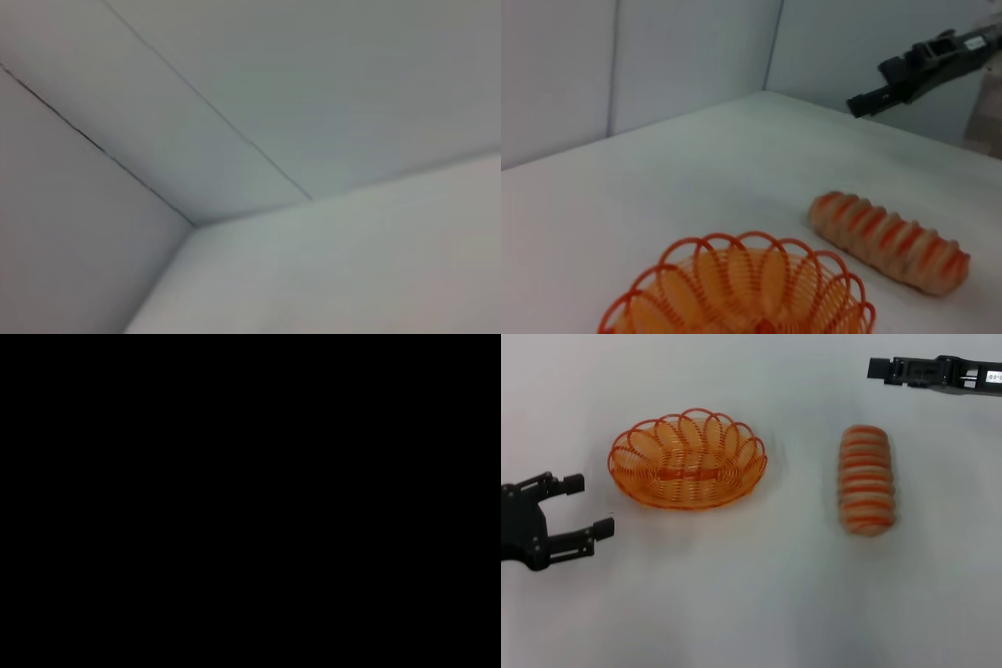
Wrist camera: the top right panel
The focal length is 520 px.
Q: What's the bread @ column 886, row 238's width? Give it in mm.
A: 51 millimeters
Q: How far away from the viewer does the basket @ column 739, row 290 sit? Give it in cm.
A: 36.7 centimeters
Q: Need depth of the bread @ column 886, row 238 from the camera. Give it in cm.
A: 43.9 centimeters
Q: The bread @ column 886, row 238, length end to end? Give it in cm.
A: 13.9 centimeters
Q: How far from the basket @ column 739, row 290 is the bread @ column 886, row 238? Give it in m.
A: 0.143 meters
